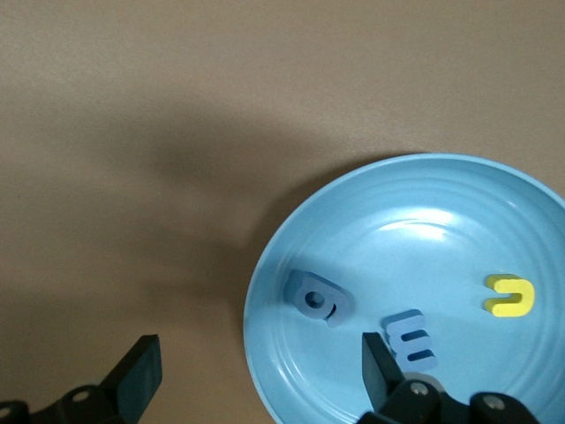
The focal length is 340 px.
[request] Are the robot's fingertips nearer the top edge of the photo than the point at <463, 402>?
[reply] yes
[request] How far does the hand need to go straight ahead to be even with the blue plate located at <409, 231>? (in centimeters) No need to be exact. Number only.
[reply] 4
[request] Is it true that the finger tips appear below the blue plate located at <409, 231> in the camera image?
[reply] yes
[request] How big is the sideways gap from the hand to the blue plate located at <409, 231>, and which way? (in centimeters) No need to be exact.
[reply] right: 8
